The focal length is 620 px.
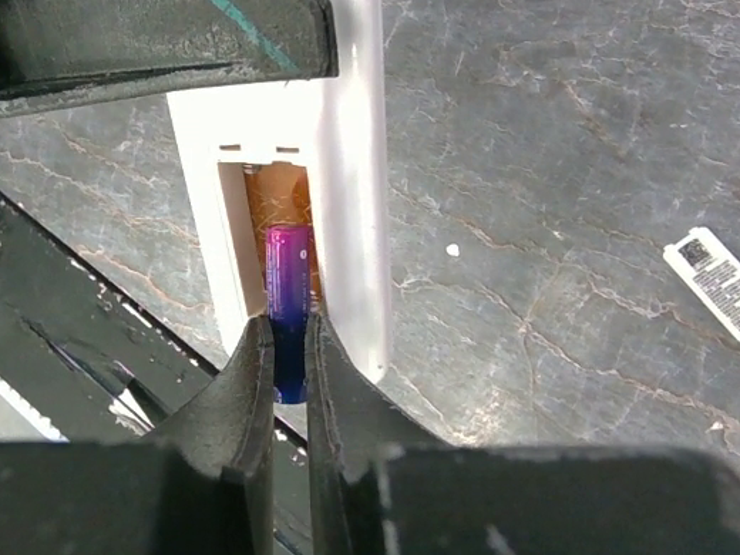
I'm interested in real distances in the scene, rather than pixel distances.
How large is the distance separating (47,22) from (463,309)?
0.909 feet

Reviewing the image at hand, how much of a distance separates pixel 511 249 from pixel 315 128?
0.239m

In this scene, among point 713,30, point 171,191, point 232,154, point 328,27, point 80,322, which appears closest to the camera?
point 328,27

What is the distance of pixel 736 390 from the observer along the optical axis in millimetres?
330

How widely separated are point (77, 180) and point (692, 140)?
372 mm

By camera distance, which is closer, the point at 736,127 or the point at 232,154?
the point at 232,154

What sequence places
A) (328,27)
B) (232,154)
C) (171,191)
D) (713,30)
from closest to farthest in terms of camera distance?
(328,27), (232,154), (713,30), (171,191)

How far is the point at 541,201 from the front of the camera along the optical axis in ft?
1.115

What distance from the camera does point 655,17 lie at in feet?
1.040

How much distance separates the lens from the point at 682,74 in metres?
0.318

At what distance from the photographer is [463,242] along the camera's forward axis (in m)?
0.352

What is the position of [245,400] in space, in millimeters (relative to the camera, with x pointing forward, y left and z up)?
(91, 19, -18)

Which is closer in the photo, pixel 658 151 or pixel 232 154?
pixel 232 154

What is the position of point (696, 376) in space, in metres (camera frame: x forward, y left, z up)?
(0.334, -0.164, -0.050)

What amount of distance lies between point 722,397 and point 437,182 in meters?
0.180

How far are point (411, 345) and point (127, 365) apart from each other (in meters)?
0.199

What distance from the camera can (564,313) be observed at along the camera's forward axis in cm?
34.4

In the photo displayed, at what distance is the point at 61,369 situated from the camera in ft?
1.387

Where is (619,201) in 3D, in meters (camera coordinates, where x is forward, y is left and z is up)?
(0.331, -0.127, 0.039)

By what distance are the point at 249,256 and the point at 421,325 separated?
22.1 cm

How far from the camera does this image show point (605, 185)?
1.089ft

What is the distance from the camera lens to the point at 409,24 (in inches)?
13.53

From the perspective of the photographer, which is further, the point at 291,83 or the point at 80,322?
the point at 80,322
